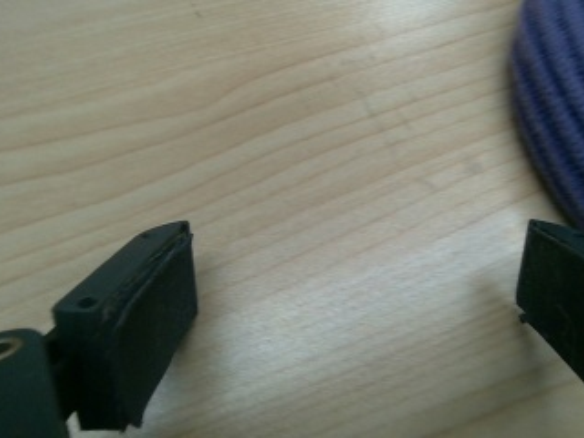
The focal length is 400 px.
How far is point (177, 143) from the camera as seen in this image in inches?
5.11

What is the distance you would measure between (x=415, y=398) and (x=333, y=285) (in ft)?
0.121

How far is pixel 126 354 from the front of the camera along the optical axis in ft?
0.221

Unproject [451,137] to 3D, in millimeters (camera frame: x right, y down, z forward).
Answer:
(52, -27, 127)

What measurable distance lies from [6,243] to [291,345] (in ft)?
0.296

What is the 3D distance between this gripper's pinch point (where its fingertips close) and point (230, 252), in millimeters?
35

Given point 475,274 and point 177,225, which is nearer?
point 177,225

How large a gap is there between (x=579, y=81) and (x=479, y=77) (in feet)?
0.100

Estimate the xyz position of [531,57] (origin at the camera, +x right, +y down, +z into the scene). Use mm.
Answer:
(83, -56, 131)

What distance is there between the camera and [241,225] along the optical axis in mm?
122

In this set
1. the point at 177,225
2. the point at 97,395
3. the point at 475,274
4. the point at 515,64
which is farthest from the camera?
the point at 515,64

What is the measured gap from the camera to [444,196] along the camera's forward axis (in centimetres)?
12.2

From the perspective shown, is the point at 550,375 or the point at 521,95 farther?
the point at 521,95

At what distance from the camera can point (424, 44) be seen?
0.142 metres

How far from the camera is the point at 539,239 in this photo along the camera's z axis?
82 millimetres

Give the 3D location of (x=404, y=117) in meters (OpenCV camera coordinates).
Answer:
(0.037, -0.034, 0.130)

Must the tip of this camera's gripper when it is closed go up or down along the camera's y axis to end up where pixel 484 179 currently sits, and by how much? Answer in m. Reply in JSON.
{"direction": "up", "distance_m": 0.020}

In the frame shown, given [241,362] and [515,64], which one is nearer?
[241,362]

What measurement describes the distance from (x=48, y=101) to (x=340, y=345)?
0.124 meters

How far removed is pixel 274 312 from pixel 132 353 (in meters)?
0.049

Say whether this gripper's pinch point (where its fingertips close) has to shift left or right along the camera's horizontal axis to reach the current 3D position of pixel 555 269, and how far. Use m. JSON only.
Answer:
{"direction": "right", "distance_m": 0.038}

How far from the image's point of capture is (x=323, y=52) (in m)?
0.142

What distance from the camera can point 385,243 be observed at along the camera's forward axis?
118 mm

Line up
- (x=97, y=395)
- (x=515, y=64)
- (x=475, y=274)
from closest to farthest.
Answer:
(x=97, y=395) → (x=475, y=274) → (x=515, y=64)

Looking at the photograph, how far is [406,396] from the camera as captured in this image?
0.334 feet

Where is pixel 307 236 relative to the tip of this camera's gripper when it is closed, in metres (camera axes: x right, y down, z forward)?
(-0.012, -0.002, 0.007)

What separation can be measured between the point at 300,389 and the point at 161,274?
0.167 feet
